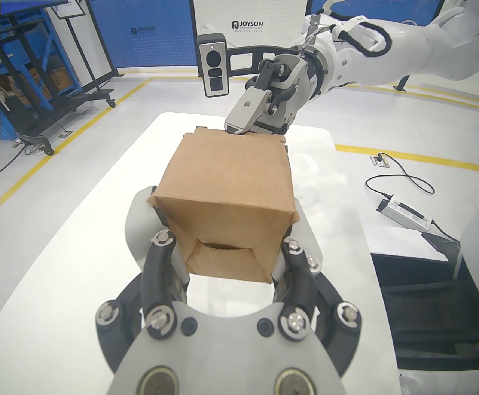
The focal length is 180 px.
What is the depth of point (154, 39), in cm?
248.3
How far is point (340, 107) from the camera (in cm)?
200.7
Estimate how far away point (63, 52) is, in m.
2.040
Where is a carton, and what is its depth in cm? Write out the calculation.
Position in the image: (228, 180)
Opposite edges: (150, 196), (297, 211)
Apparent span = √((297 − 150)² + (211 − 196)²) = 148 px
Real span ≈ 8.0 cm
Depth = focal length × real span / apparent span = 180 × 8.0 / 148 = 9.7 cm
